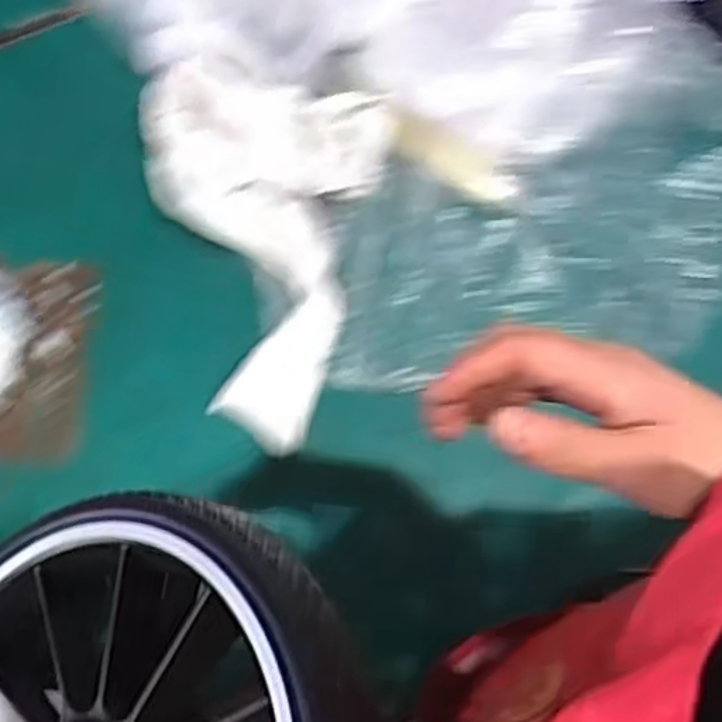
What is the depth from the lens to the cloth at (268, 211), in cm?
69.0
